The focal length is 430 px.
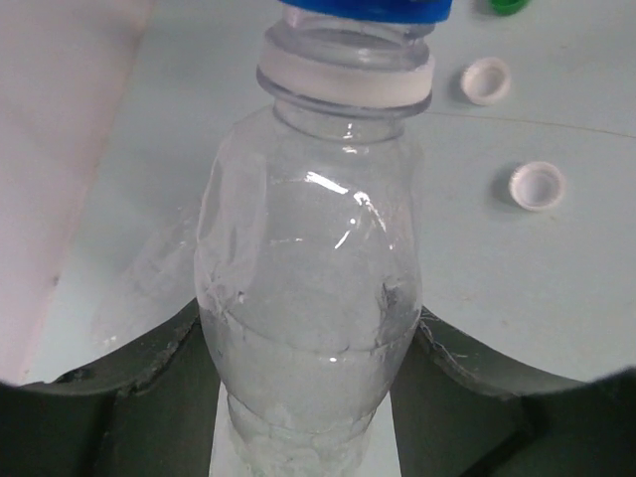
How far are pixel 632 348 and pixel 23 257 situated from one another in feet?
2.16

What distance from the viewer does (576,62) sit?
0.927 ft

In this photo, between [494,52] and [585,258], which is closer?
[585,258]

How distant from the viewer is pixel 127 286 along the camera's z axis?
1.410 feet

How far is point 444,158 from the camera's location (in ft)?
1.05

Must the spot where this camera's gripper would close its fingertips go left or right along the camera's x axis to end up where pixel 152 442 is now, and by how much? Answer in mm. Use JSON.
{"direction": "left", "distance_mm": 24}

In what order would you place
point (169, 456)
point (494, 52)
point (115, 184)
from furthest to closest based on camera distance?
point (115, 184) → point (494, 52) → point (169, 456)

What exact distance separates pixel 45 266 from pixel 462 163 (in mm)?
568

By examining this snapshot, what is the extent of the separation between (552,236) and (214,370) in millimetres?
244

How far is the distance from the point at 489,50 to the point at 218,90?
28.7 cm

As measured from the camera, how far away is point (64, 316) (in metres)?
0.57

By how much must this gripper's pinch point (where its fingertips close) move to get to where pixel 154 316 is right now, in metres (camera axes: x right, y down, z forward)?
(-0.170, 0.064, 0.300)

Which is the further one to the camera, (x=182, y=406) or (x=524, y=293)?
(x=524, y=293)

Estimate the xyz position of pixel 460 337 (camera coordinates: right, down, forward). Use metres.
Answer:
(0.031, 0.022, 0.094)

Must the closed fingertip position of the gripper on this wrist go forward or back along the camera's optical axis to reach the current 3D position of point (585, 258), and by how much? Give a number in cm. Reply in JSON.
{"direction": "forward", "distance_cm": 11.2}

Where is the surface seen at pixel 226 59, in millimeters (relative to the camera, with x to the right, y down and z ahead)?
(-103, -200, 476)

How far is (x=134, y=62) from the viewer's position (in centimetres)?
58.2

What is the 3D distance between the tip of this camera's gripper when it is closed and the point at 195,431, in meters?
0.07

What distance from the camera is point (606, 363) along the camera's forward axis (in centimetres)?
24.7

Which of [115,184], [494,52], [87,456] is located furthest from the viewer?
[115,184]

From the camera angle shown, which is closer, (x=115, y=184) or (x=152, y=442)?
(x=152, y=442)

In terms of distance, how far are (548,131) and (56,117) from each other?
1.847 ft

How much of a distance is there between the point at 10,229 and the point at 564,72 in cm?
62.6

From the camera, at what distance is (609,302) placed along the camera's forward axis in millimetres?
251

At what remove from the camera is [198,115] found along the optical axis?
48.5 cm

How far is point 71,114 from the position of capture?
55.8 cm

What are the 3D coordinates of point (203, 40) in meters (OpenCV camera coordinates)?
(-0.137, -0.236, 0.505)
